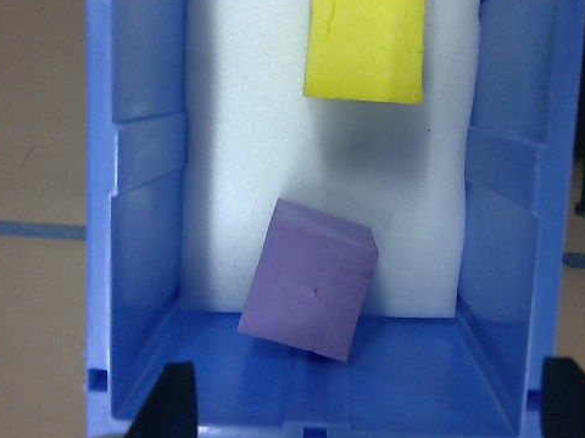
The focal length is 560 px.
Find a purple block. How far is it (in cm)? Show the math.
Position in the image: (311, 276)
Endpoints: (291, 346), (330, 216)
Size in pixels = √((330 - 291)² + (346 - 216)²) = 136 px
True size ≈ 7.4 cm
Distance = focal length · true size / size in pixels = 560 · 7.4 / 136 = 30.5 cm
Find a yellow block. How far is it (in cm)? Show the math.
Position in the image: (366, 33)
Endpoints: (308, 31), (423, 38)
Size in pixels = √((423 - 308)² + (38 - 31)²) = 115 px
True size ≈ 5.5 cm
Distance = focal length · true size / size in pixels = 560 · 5.5 / 115 = 26.8 cm
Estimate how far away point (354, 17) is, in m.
0.27
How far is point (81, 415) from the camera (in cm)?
39.8
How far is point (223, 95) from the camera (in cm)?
33.2
